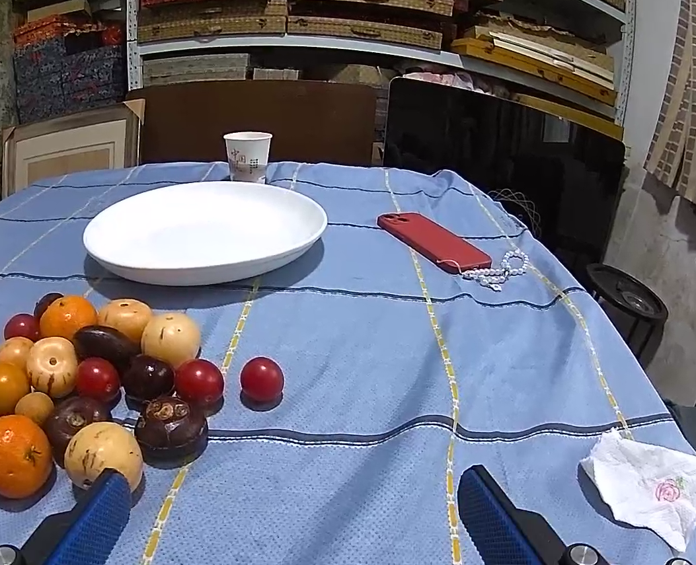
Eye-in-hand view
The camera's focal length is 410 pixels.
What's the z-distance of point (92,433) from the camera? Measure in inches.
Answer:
6.1 in
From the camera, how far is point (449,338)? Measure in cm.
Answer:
31.8 cm
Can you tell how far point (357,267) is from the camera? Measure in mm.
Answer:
411 mm
